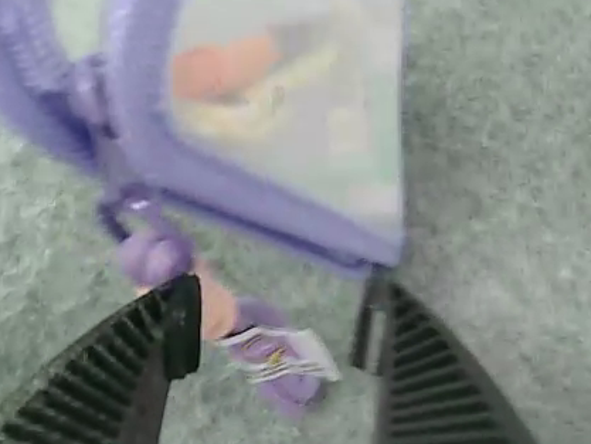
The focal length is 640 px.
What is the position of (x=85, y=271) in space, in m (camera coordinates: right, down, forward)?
(-0.085, 0.020, 0.257)

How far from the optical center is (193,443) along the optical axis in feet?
0.761

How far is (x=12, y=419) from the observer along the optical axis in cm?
8.9

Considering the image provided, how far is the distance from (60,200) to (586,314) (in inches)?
8.57

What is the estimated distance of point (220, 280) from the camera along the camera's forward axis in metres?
0.260

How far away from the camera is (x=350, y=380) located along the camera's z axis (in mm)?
246

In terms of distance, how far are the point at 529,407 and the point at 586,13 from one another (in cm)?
19.8

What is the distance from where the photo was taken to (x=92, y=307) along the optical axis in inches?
9.88

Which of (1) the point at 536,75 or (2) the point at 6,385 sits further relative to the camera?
(1) the point at 536,75

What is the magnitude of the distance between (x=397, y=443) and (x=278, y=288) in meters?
0.170

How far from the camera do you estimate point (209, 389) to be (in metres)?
0.240

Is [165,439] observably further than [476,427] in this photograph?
Yes

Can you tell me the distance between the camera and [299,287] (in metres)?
0.260

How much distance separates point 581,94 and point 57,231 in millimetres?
244

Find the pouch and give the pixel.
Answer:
(268, 64)

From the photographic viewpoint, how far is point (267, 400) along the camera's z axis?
24.0 centimetres

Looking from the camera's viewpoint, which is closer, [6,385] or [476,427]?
[476,427]

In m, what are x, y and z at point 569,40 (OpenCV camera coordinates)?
(0.131, -0.088, 0.321)
